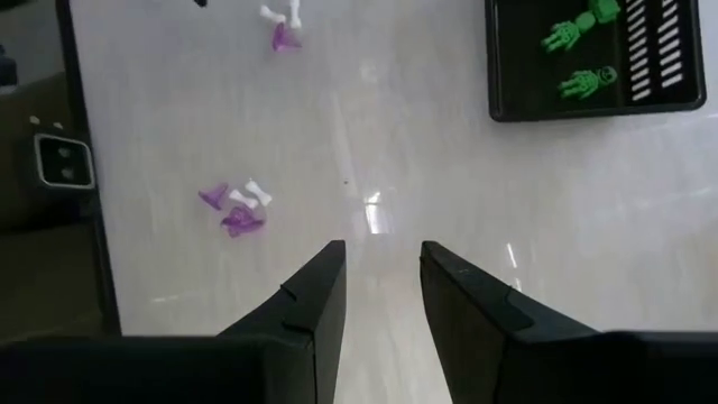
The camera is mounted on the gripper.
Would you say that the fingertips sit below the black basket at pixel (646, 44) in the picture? Yes.
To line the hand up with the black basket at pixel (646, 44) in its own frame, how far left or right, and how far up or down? 6.8 inches right and 2.6 inches up.
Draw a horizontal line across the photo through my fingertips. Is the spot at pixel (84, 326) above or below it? Below.
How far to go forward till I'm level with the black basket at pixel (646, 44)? Approximately 6.0 inches.
